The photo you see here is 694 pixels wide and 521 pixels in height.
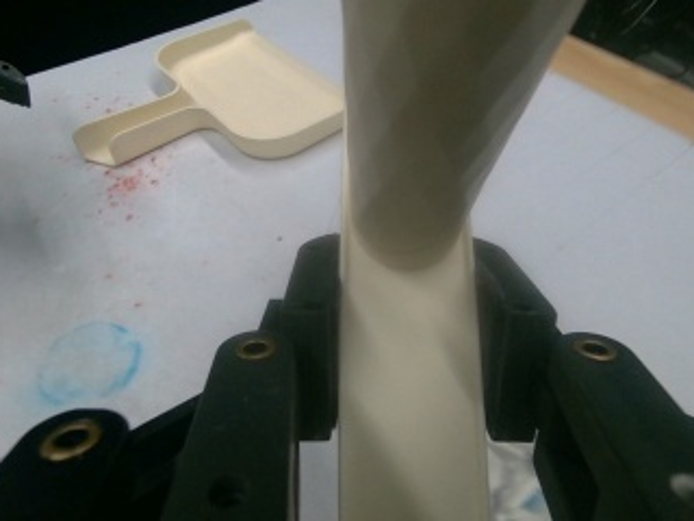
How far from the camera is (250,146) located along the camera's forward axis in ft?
1.03

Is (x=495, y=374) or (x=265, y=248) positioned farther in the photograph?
(x=265, y=248)

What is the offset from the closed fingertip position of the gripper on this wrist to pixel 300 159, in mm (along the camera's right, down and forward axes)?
(-43, -75, 210)

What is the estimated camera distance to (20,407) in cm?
22.0

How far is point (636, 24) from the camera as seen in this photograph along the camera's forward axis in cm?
153.4

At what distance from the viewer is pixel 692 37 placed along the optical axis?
1535 mm

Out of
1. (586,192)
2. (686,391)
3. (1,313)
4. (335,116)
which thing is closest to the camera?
(686,391)

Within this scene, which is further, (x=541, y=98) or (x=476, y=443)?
(x=541, y=98)

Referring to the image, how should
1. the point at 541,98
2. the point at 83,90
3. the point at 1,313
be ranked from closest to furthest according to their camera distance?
the point at 1,313, the point at 541,98, the point at 83,90

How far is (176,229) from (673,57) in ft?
6.38

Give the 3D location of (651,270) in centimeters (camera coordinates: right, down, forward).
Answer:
(16.8, 0.5, 25.4)

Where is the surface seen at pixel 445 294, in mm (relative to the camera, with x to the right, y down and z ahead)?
(19, 6, 90)

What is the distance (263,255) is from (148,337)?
7.4 centimetres

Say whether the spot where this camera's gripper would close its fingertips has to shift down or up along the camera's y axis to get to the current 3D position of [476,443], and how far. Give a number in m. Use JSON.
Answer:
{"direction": "down", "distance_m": 0.023}

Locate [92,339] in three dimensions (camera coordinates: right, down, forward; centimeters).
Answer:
(-12.9, 4.0, 24.1)

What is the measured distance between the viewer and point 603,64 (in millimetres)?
418

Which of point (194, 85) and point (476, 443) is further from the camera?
point (194, 85)

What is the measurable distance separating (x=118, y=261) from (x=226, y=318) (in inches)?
3.13

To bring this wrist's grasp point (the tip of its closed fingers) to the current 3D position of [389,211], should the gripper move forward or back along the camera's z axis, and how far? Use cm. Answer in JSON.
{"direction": "back", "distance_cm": 2.7}

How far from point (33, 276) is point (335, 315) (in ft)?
0.83

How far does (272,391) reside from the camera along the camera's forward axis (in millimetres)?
63

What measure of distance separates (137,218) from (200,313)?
0.288ft

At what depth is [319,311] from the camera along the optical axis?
0.257ft

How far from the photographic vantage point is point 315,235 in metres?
0.28

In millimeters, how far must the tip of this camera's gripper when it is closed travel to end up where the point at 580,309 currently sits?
170

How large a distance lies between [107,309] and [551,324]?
238mm

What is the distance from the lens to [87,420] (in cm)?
6.2
